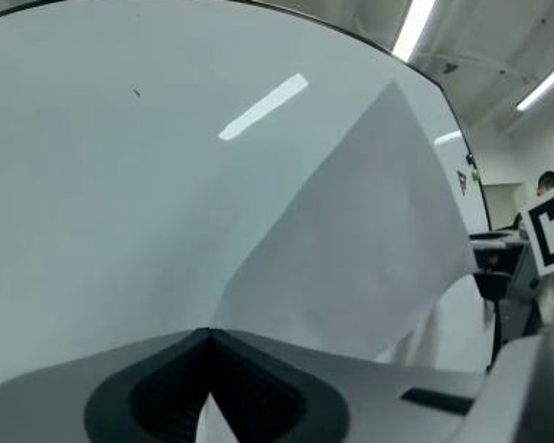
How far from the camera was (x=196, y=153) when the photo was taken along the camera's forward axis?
191mm

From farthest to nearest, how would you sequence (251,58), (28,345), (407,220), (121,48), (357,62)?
(357,62)
(407,220)
(251,58)
(121,48)
(28,345)

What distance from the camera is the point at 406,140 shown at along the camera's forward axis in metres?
0.36

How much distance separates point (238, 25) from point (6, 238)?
414 mm

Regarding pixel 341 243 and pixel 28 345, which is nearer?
pixel 28 345

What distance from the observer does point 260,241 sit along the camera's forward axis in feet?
0.66

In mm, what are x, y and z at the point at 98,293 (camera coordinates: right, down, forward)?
(-137, 60, 129)

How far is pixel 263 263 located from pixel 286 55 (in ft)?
0.99

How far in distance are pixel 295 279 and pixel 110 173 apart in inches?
7.71

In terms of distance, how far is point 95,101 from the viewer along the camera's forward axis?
15.6cm

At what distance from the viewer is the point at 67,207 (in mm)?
128

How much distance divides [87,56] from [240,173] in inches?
9.64

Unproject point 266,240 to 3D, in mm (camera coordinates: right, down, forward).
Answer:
(-10, 17, 204)

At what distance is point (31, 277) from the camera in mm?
103

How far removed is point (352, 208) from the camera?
25.6 cm

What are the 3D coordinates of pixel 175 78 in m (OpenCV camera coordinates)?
(-0.105, -0.165, 0.201)

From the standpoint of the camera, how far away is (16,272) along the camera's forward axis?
0.10 metres

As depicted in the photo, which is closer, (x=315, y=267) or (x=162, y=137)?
(x=162, y=137)

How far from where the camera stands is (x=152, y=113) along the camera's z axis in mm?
180

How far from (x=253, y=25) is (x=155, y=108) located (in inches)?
9.63

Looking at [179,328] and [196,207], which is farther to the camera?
[196,207]

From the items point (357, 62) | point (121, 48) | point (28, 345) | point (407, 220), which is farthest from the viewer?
point (357, 62)

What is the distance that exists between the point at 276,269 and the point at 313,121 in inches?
7.37
